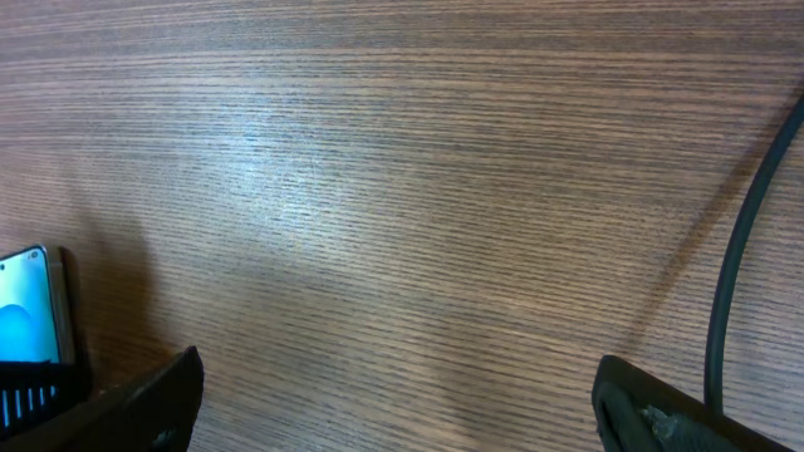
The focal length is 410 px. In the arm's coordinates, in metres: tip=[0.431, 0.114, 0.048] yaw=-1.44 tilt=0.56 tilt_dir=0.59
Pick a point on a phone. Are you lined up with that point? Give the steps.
Phone: pixel (34, 306)
Spot straight below the gripper: (439, 330)
Gap right in the image ≈ -0.203 m
Gap up in the image ≈ -0.001 m
Image right, in the arm's axes = (cos(yaw), sin(yaw)) = (cos(-1.44), sin(-1.44)) = (0.130, -0.991)
Image up, in the arm's axes = (-sin(yaw), cos(yaw)) = (0.991, 0.130)
Move = gap right × image right + gap up × image up = -0.203 × (0.130, -0.991) + (-0.001) × (0.991, 0.130) = (-0.027, 0.201) m
New position = tip + move = (0.431, 0.114) + (-0.027, 0.201) = (0.404, 0.315) m
Length of the move = √((-0.027)² + 0.201²) = 0.203 m
Lined up (within 0.02 m)? 0.203 ≥ 0.02, so no
